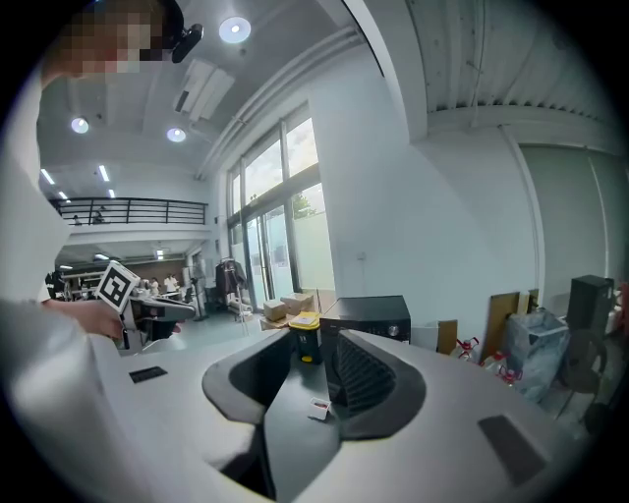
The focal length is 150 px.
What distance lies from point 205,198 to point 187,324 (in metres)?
4.262

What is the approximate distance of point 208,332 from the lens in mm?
2458

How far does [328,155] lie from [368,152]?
22.10 inches

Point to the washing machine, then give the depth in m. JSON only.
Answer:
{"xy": [373, 317], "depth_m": 0.857}

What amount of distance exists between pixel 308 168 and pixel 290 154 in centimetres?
77.8

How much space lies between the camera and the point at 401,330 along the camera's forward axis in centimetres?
74.4

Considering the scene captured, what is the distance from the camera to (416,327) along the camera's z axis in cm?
115.2

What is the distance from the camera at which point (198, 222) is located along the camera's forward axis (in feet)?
14.104

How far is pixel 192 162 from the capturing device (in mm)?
3723

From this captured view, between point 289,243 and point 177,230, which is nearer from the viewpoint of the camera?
point 289,243

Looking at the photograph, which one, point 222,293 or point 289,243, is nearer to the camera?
point 289,243

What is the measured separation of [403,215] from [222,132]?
15.752 feet

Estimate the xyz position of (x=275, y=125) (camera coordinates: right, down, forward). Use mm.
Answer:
(-995, -3303, 3040)

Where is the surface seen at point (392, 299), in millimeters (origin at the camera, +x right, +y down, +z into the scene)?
(658, 383, 1136)

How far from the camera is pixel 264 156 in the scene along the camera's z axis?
326.3cm

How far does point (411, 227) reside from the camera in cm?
135.0

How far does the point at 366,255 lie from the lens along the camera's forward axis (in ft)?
5.388

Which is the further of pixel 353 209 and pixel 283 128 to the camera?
pixel 283 128
